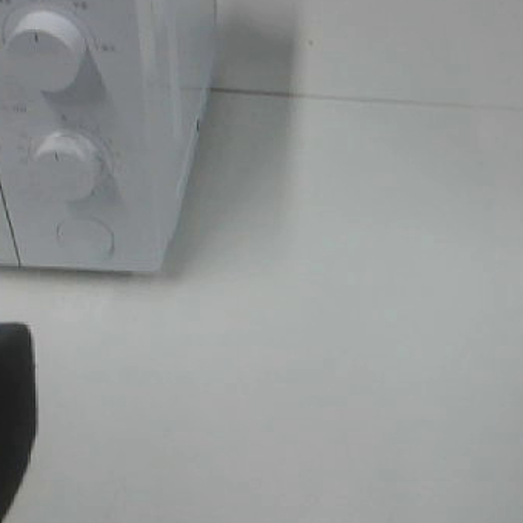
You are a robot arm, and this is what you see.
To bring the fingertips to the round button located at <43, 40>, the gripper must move 11.7cm to the left, 0.4cm up and 27.2cm forward.
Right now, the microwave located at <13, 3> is 30.8cm from the gripper tips.
